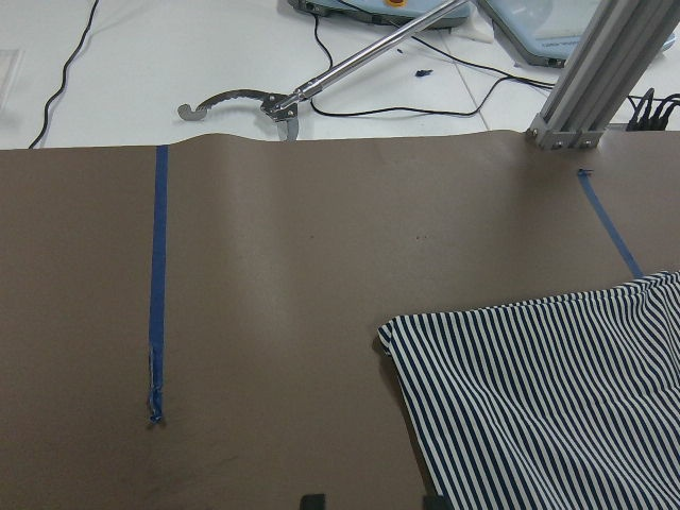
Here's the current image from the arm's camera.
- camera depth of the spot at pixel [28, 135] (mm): 580
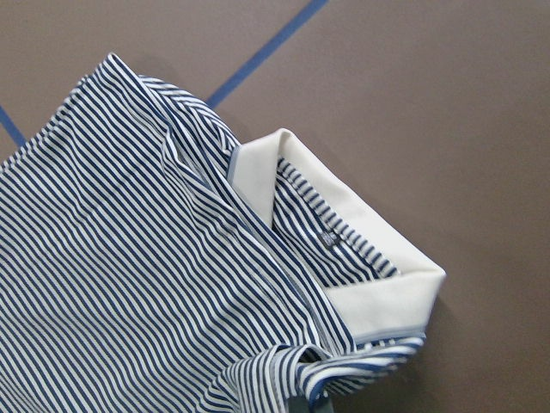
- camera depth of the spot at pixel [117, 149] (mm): 324
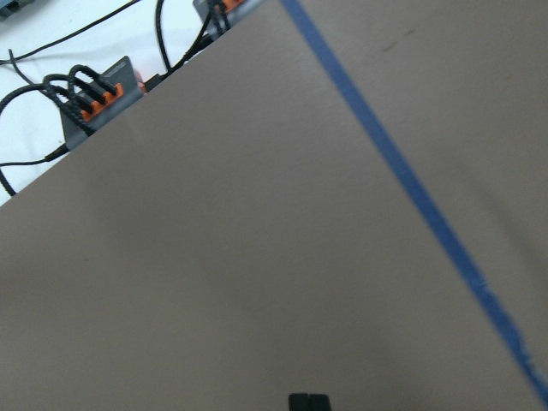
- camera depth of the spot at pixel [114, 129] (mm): 291
